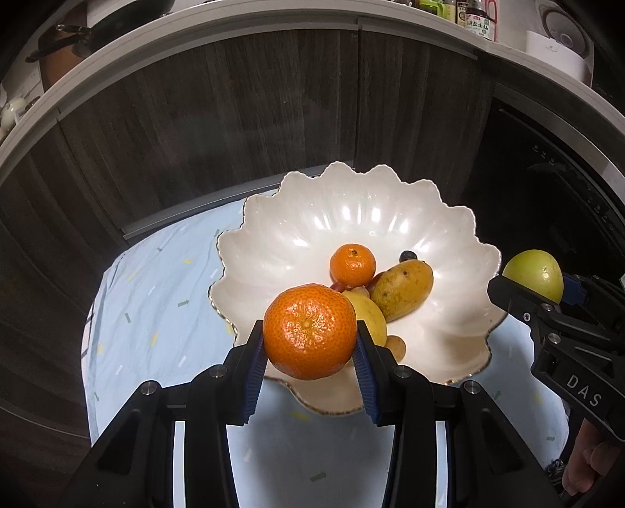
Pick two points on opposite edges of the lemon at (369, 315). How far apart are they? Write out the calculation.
Actual size ≈ 4.8 cm
Endpoints: (352, 291), (386, 339)
Size in the image = √((386 - 352)² + (339 - 291)²) = 59 px
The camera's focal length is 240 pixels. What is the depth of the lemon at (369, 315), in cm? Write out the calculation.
Distance = focal length · actual size / size in the image = 240 · 4.8 / 59 = 19.5 cm
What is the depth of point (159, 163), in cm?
36.8
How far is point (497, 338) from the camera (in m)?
0.20
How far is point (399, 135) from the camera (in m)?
0.49
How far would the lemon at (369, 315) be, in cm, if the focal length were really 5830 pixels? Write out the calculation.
Distance = focal length · actual size / size in the image = 5830 · 4.8 / 59 = 474.3 cm
